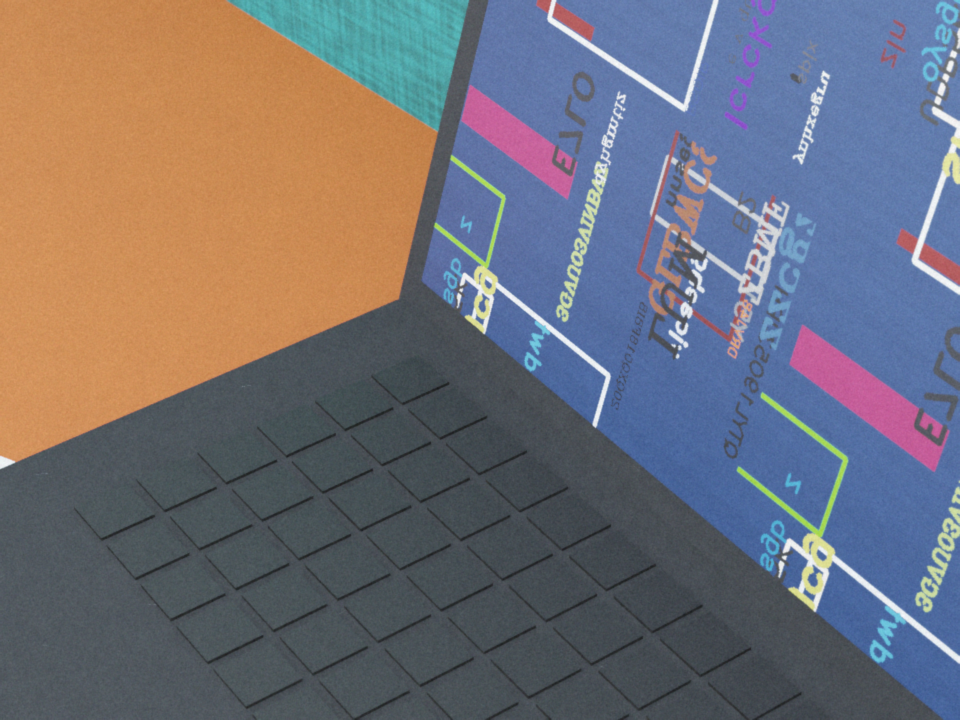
Not the pixel distance, the real one: how far is the surface at [202, 487] from the surface at [834, 599]?
a) 17.5 centimetres
b) 36.7 centimetres
c) 77.1 centimetres
a)
Distance of the surface at [386, 352] from the lens?
a) 68.3 centimetres
b) 43.3 centimetres
a)
Check which of the surface at [202, 487] and the surface at [444, 73] is farther from the camera.
a) the surface at [202, 487]
b) the surface at [444, 73]
b)
When you look at this photo, can you tell me which of the two, the surface at [501, 314] or the surface at [881, 391], is positioned farther away from the camera that took it?
a) the surface at [501, 314]
b) the surface at [881, 391]
a)
Could you estimate how far the surface at [834, 599] is from the camera?
a) 141.3 centimetres
b) 90.1 centimetres
c) 57.4 centimetres
c)
Let me check the distance from the surface at [881, 391] to the surface at [444, 73].
a) 27.2 centimetres
b) 42.6 centimetres
a)
How far off is the surface at [784, 249] from whoever took this picture?
a) 27.7 centimetres
b) 57.5 centimetres
c) 13.3 centimetres
b)
